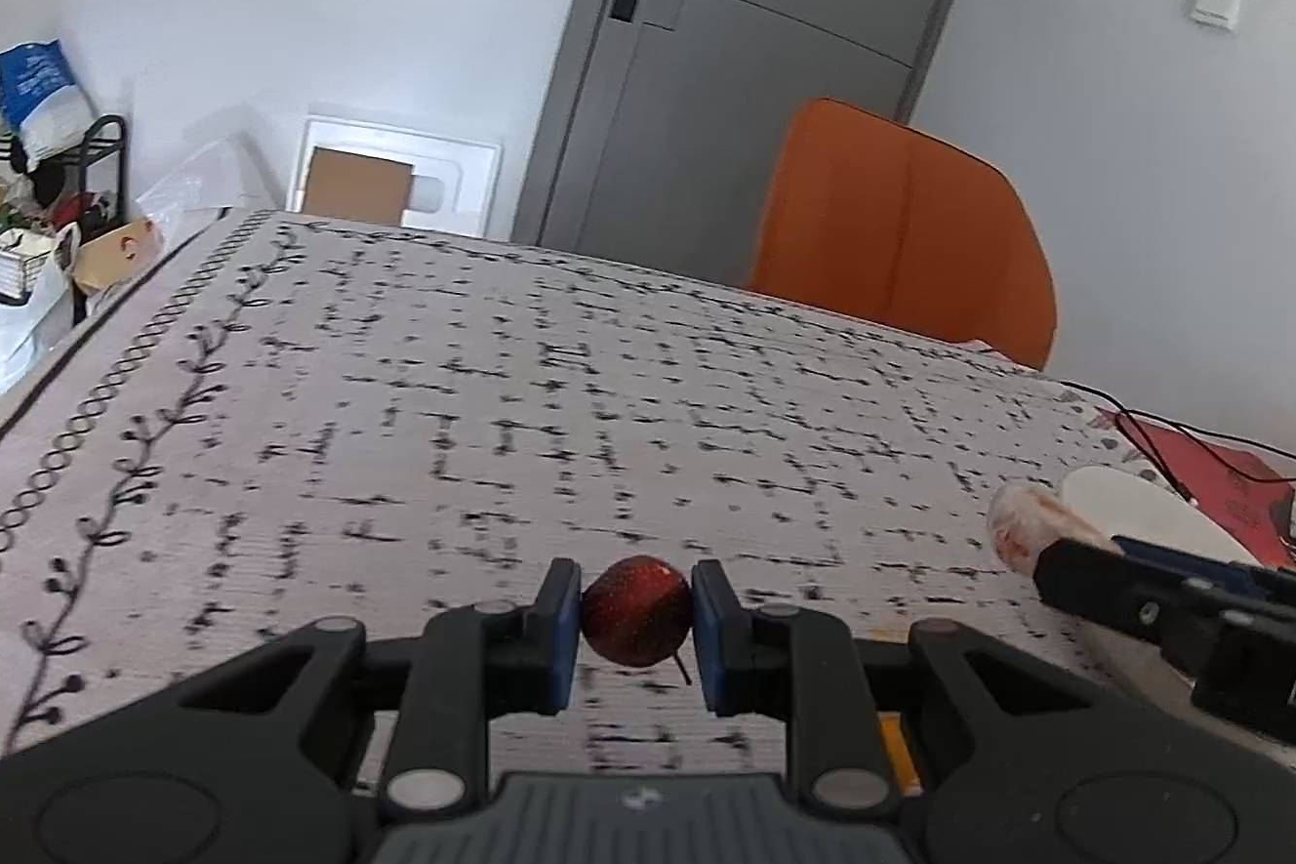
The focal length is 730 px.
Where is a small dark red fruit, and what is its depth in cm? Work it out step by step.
Position in the image: (638, 600)
Endpoints: (636, 556), (636, 667)
Size in the image = 667 − 556 = 111 px
Physical size ≈ 2.1 cm
Distance = focal length × physical size ÷ size in the image = 730 × 2.1 ÷ 111 = 13.8 cm
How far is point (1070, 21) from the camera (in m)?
1.14
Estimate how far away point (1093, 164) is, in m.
1.10
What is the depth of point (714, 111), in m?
1.61
